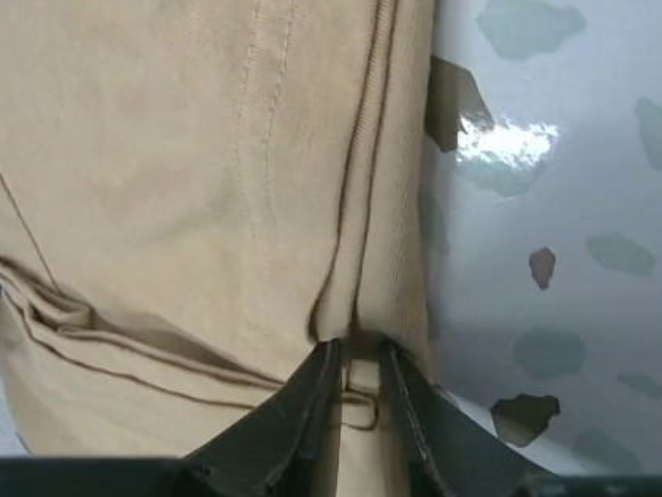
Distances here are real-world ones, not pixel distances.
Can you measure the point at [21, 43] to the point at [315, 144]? 4 inches
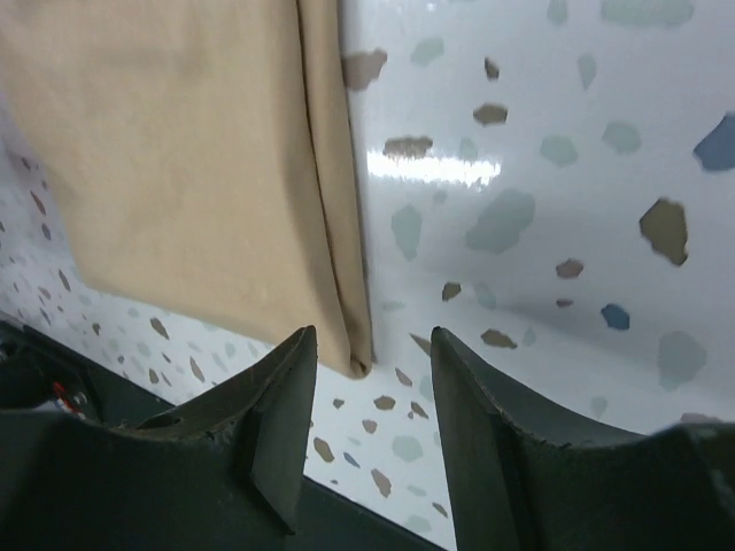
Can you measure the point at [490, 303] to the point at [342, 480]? 7 inches
